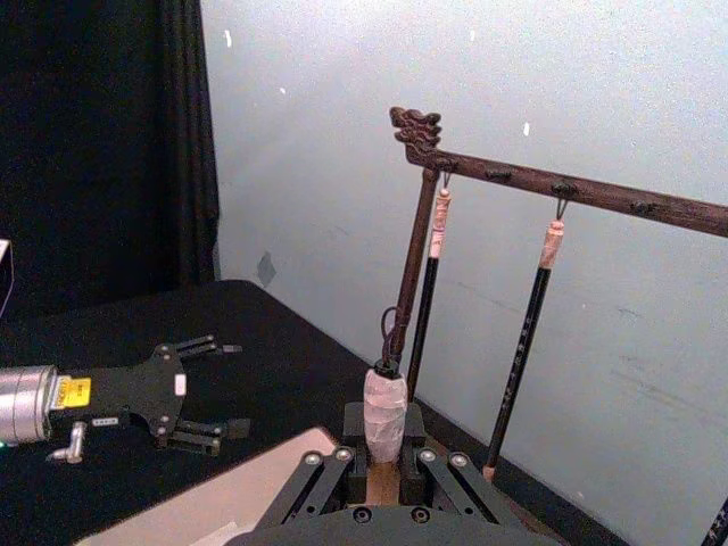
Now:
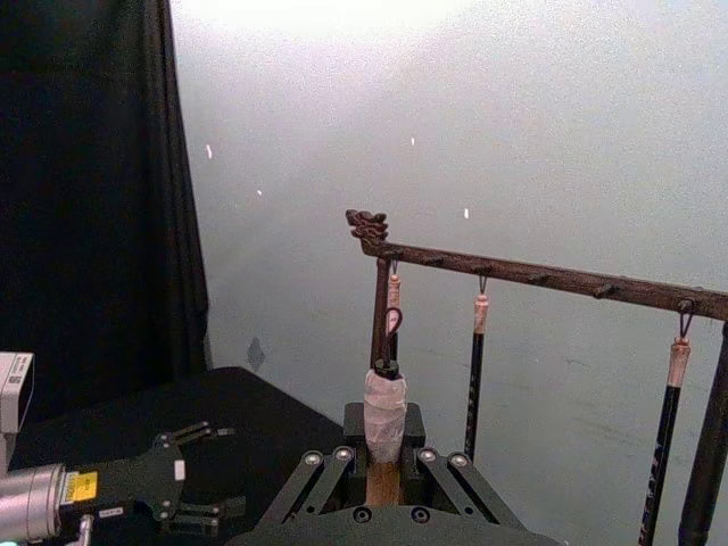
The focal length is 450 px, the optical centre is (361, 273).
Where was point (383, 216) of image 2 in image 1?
[438, 117]
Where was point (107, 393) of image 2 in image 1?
[111, 293]
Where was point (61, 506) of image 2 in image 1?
[51, 411]
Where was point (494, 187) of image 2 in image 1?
[567, 98]
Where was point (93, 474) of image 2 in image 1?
[87, 381]
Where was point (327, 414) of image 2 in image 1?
[341, 341]
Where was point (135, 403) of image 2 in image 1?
[139, 307]
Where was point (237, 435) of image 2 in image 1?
[243, 352]
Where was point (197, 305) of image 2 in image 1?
[207, 212]
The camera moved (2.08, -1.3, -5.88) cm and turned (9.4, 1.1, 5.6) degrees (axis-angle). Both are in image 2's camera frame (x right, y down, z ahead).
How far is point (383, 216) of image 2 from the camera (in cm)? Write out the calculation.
Match in image 1: (438, 117)
Lens distortion: small
With the camera's turn undone = (438, 117) rotated by (-9.4, -1.1, -5.6) degrees = (415, 190)
Shift in x = 415 - 383 = 32 px
Pixels from centre = 415 - 361 = 54 px
Depth = (focal length · move right - pixels from centre · move ahead) / shift = (450 · 2.08 - 54 · (-5.88)) / 32 = (936 - (-317.52)) / 32 = 1253.52 / 32 = 39.2 cm
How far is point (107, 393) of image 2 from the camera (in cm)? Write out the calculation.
Match in image 1: (111, 293)
Lens distortion: small
With the camera's turn undone = (111, 293) rotated by (-9.4, -1.1, -5.6) degrees = (100, 395)
Shift in x = 100 - 107 = -7 px, too small to triangulate
Depth by eye ≈ 93.5 cm
